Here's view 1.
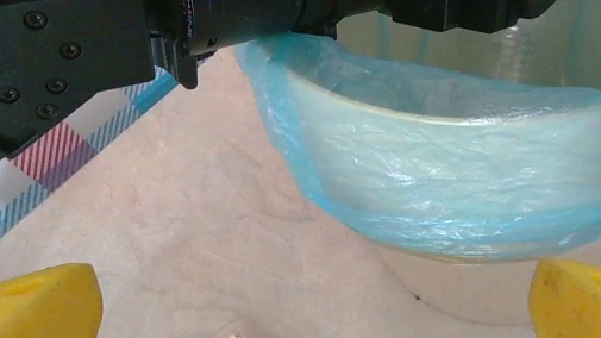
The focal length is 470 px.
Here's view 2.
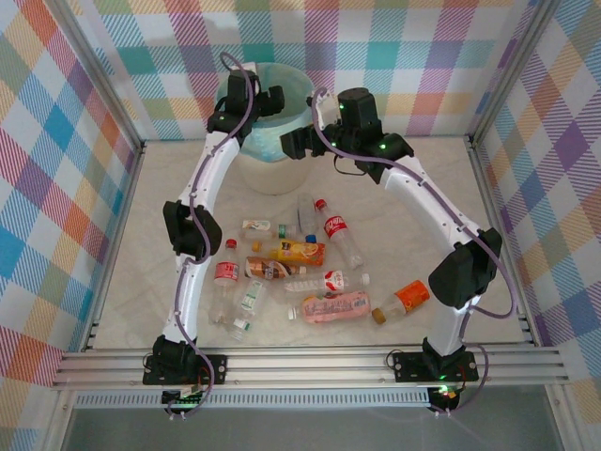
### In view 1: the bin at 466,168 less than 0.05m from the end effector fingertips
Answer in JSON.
{"result": false}

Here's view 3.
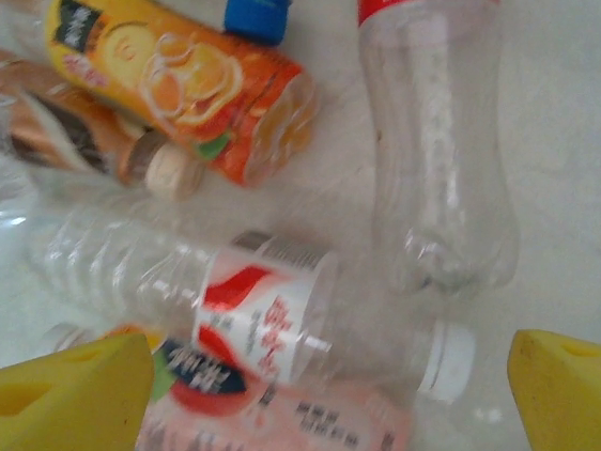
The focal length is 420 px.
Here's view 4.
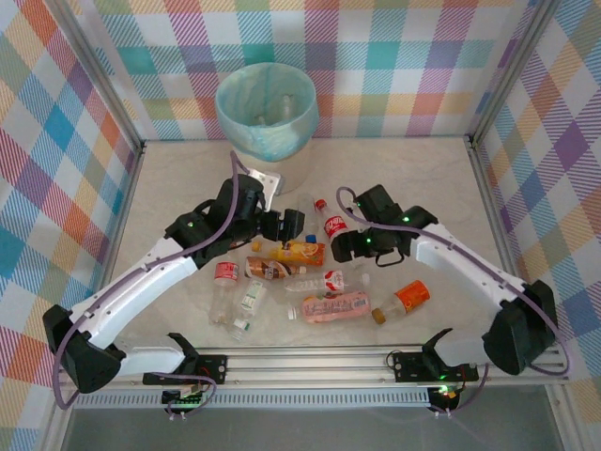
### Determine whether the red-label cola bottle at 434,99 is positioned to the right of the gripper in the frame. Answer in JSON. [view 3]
{"result": true}

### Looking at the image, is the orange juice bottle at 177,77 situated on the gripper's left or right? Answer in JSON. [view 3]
{"result": "left"}

